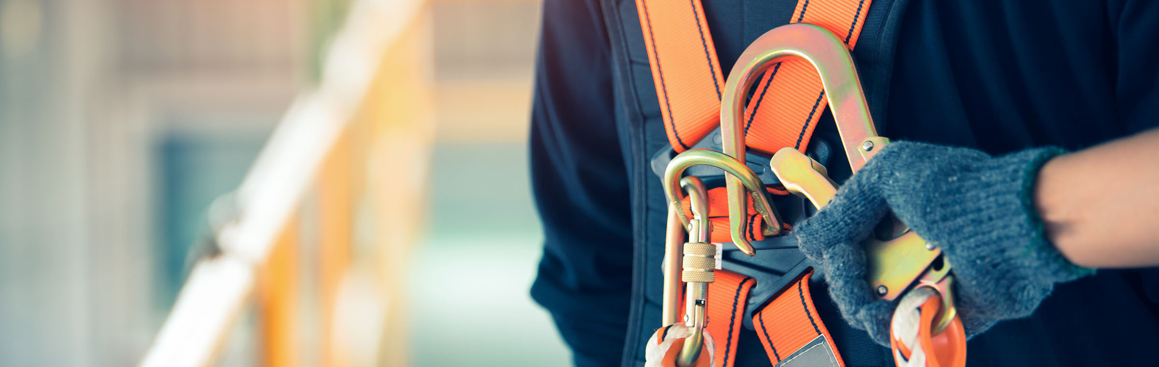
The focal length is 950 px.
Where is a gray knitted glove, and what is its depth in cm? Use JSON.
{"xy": [947, 220], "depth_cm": 55.5}
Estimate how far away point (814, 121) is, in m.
0.666
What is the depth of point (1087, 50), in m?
0.627
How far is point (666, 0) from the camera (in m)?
0.749
